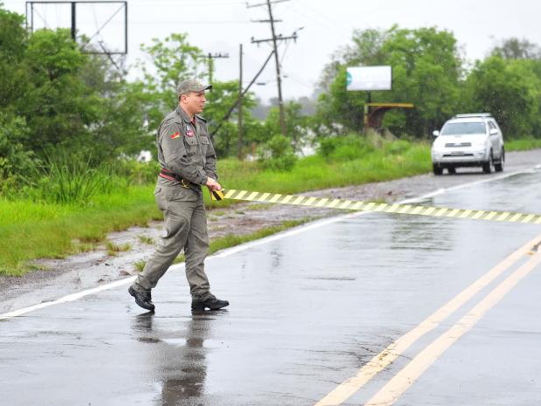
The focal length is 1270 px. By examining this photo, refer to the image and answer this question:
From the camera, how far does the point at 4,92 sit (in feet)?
133

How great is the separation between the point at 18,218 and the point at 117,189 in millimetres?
4687

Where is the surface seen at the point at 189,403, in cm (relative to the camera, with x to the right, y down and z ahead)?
(-42, 105, 668)

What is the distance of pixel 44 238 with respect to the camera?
15236 millimetres

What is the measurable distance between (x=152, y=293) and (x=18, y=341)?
8.96 feet

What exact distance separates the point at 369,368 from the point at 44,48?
121 feet

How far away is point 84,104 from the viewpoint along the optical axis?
145 feet

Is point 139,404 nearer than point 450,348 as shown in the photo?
Yes

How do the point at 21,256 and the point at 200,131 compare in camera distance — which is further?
the point at 21,256

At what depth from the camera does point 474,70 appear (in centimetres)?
7930

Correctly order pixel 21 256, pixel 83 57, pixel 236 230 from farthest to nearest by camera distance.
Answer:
1. pixel 83 57
2. pixel 236 230
3. pixel 21 256

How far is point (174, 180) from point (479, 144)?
25.8 meters

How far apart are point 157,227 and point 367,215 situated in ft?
12.6

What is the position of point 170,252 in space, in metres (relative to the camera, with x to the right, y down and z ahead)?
(-0.80, 0.40, 10.18)

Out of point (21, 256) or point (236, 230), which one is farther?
point (236, 230)

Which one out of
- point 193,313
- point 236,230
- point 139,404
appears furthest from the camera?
point 236,230

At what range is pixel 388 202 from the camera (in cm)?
2328

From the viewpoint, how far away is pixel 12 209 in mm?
18523

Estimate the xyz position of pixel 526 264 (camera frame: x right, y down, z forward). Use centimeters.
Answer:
(267, 65, 1329)

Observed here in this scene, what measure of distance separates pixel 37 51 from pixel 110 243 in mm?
28203

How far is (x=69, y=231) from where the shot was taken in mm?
16423

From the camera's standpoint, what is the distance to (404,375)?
293 inches

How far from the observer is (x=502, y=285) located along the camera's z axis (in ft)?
38.4
